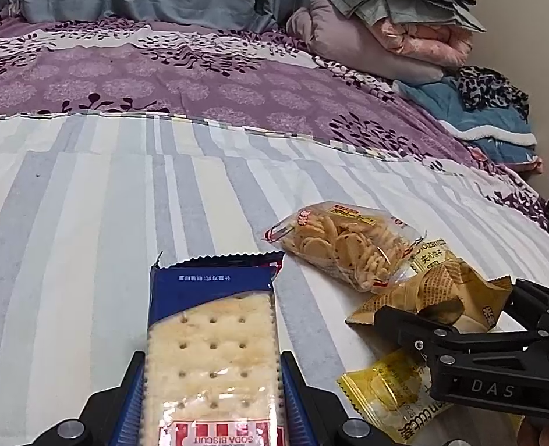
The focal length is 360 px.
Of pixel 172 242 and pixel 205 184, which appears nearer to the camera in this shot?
pixel 172 242

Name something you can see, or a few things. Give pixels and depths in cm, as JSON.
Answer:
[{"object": "soda biscuit packet", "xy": [212, 392], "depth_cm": 9.7}]

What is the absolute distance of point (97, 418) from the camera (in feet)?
0.238

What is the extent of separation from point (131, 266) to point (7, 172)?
0.533 feet

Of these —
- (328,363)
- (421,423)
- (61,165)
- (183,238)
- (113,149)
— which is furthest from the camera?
(113,149)

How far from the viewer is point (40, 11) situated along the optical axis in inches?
35.41

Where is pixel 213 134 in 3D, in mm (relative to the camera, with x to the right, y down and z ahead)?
(-87, -133, 519)

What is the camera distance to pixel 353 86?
3.433ft

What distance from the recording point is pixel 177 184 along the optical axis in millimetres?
299

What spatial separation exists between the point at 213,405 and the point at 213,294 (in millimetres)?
42

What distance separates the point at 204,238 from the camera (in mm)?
248

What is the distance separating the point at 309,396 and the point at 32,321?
152 millimetres

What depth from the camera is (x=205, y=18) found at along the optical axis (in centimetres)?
116.9

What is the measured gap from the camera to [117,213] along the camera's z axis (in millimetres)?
244

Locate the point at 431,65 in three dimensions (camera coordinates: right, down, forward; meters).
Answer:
(0.636, -0.630, 1.226)

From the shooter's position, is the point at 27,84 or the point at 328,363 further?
the point at 27,84

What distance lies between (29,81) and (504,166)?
4.533 ft

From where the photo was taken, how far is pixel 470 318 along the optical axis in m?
0.202
